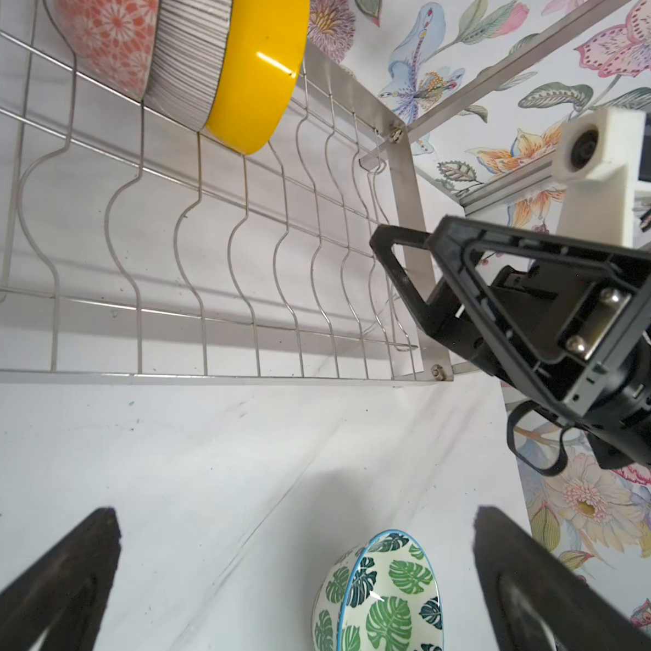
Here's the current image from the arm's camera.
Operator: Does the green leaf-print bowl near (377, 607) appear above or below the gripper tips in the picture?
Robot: Below.
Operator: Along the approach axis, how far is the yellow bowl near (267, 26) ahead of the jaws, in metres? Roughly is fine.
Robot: 0.18 m.
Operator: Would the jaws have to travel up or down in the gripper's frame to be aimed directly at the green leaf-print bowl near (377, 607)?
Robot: Down.
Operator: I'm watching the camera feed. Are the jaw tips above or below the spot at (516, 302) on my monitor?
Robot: Below.
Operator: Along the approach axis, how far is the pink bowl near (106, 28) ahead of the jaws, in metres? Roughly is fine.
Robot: 0.15 m.
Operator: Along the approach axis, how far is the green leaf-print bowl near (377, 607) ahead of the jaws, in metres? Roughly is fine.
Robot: 0.11 m.
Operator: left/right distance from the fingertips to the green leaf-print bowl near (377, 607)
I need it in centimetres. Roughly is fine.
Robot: Right by 6 cm.
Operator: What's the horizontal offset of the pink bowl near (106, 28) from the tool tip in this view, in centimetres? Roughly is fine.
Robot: Left by 9 cm.
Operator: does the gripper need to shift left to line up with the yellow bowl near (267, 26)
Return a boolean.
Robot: True
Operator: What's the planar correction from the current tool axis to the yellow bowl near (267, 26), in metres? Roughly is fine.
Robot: Left by 0.02 m, then up by 0.13 m.
